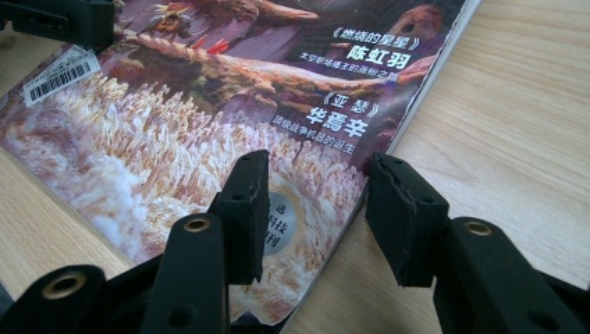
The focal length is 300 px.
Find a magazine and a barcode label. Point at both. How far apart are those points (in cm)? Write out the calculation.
Magazine: pixel (228, 78), depth ≈ 13.0 cm
Barcode label: pixel (70, 73), depth ≈ 16.9 cm
Gap across the image ≈ 9.9 cm
Depth gap = 16.9 - 13.0 = 3.9 cm
Total distance = √(gap across the image² + depth gap²) = √(9.9² + 3.9²) = 10.6 cm
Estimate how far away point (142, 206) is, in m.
0.113
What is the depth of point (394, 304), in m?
0.100
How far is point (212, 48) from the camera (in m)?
0.145
